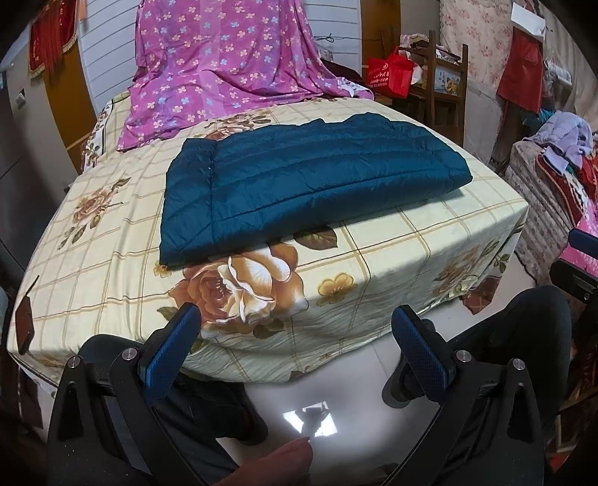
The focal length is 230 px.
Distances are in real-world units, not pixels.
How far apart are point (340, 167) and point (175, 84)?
1.001 m

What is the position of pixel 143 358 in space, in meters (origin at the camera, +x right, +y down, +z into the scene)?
(-0.055, 0.041, 0.062)

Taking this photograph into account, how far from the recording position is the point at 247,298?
0.911 ft

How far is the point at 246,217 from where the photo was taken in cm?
29.8

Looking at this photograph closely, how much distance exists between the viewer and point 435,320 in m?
0.641

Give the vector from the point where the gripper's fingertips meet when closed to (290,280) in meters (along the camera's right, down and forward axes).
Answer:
(-0.007, 0.011, 0.160)

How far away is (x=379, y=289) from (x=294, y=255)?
137mm

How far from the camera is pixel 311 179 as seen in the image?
0.996ft

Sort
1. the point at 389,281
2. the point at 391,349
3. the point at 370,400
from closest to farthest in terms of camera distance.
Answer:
the point at 389,281 < the point at 370,400 < the point at 391,349

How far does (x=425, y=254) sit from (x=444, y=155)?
0.212 metres

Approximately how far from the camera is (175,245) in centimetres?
28.6

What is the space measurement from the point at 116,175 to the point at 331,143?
73.0 cm

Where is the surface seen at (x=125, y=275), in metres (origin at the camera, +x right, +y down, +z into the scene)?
(-0.289, 0.052, 0.308)

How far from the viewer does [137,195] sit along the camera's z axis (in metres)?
0.468

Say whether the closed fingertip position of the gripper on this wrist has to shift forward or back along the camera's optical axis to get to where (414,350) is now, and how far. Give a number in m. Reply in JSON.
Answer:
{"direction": "back", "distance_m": 0.051}

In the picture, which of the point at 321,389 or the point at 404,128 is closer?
the point at 404,128

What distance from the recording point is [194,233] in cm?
29.1

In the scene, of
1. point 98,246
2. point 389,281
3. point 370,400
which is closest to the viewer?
point 389,281

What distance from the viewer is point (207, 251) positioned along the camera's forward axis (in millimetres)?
302

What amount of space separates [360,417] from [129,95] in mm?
1730

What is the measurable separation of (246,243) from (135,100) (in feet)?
3.448

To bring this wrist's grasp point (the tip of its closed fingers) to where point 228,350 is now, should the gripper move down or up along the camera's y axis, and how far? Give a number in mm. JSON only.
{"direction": "down", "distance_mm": 127}

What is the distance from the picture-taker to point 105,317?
25.3 cm

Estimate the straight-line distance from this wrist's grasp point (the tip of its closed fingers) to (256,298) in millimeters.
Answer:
158

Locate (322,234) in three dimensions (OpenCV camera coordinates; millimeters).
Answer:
(39, -16, 340)

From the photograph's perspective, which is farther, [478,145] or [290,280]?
[478,145]

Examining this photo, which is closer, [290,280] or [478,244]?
[290,280]
